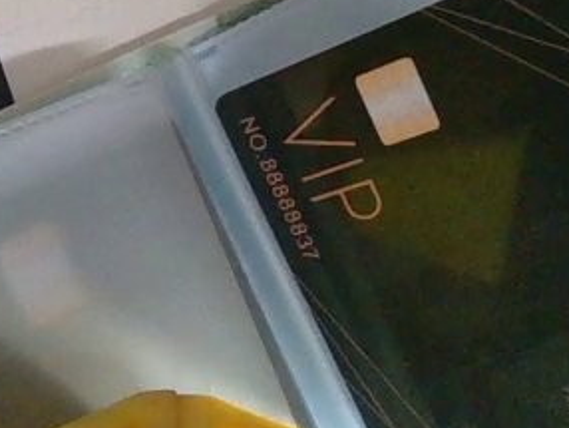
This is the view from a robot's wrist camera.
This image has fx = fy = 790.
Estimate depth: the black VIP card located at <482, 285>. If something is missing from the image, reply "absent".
Around 0.115 m.
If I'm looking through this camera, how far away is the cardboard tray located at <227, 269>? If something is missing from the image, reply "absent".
absent
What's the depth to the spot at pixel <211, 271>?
I'd estimate 0.116 m.
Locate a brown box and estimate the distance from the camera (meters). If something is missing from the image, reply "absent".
absent
